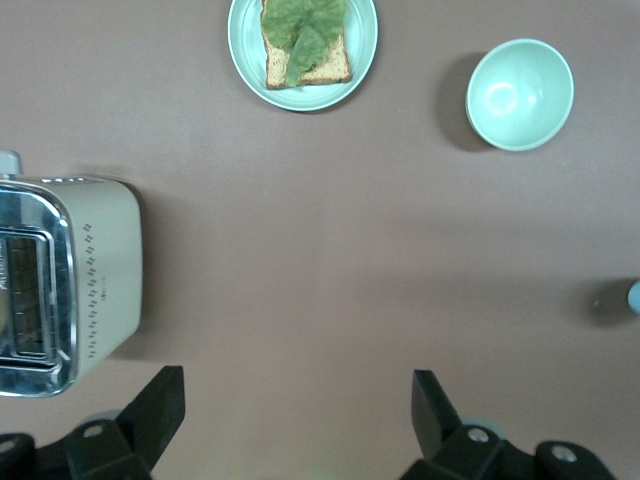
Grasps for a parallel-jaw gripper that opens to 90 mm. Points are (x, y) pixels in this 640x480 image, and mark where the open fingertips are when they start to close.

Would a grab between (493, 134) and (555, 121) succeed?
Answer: No

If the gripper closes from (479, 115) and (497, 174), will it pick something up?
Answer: No

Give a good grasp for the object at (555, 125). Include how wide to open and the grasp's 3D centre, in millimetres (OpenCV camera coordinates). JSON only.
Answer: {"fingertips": [[515, 102], [530, 154]], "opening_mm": 73, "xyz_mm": [272, -157, 523]}

